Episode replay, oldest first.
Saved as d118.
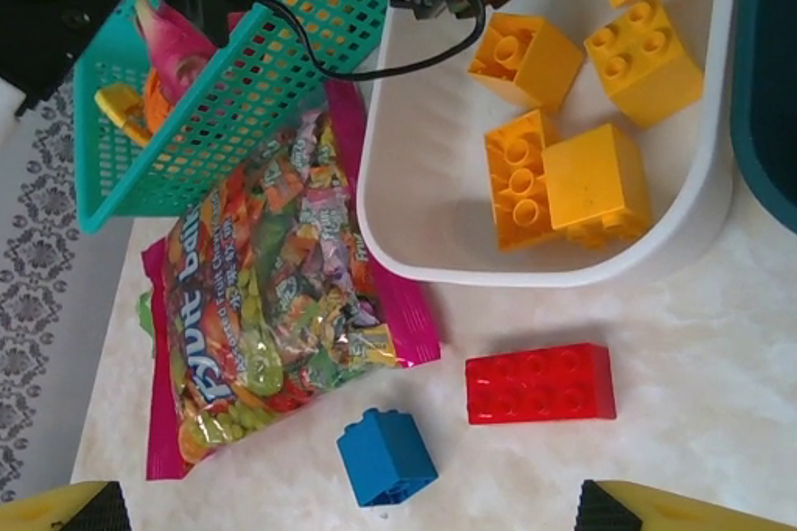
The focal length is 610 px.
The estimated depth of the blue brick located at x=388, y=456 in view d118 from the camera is 0.306 meters.
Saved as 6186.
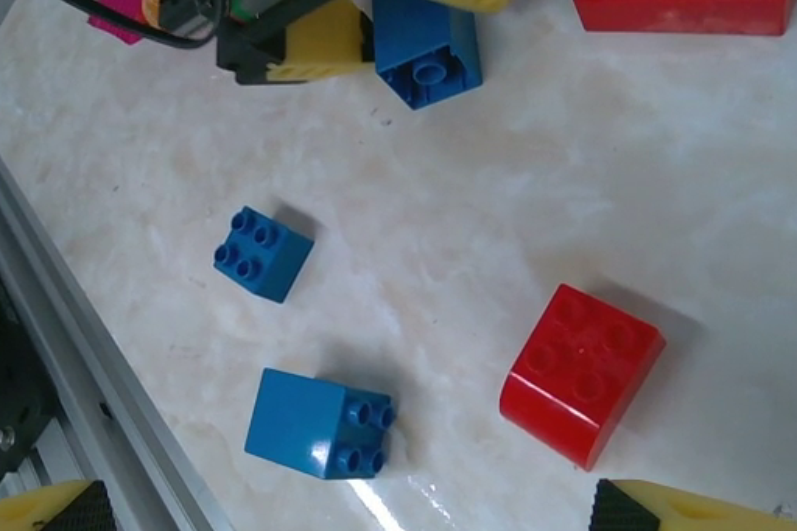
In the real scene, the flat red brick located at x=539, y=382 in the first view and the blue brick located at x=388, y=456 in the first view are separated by 0.086 meters, point to point.
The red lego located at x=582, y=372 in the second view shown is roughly 0.034 meters across.
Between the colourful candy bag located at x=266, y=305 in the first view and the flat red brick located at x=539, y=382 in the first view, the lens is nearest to the flat red brick.
